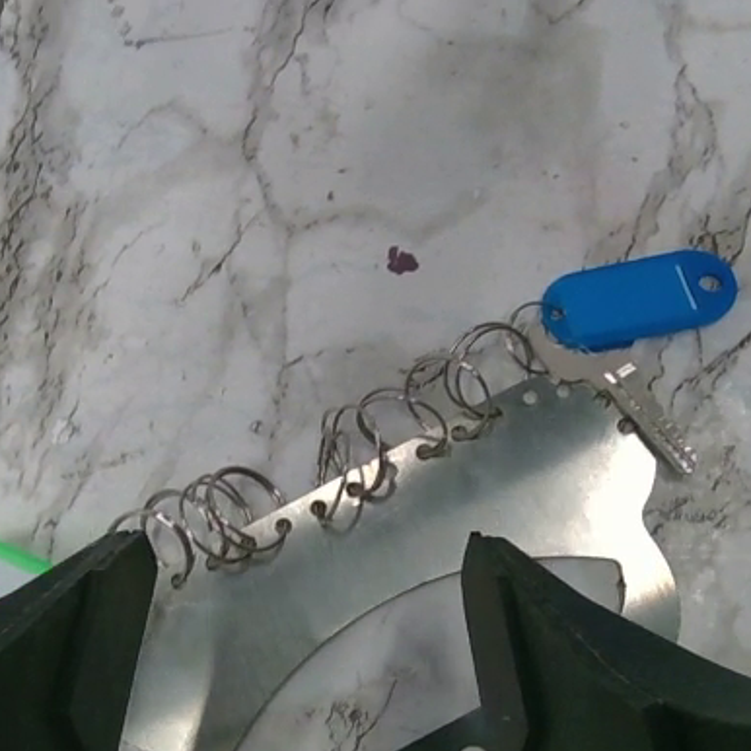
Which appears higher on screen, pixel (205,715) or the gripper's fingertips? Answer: The gripper's fingertips are higher in the photo.
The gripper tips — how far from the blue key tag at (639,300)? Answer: Something like 11.1 centimeters.
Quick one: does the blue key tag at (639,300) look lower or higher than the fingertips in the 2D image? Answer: The blue key tag at (639,300) is higher in the 2D image.
